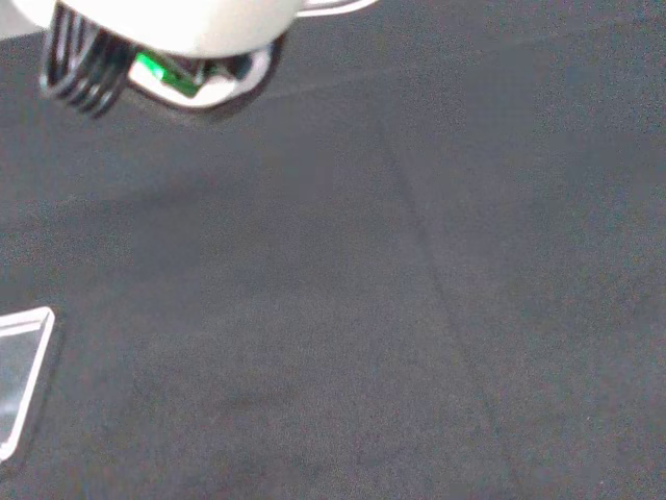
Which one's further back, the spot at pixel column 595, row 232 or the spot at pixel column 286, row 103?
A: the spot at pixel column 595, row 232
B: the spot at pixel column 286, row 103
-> B
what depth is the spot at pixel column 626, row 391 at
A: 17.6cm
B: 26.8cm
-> B
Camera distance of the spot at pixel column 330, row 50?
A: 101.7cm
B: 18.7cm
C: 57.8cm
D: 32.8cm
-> C
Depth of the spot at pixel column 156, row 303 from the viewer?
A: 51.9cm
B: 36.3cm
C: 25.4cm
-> B
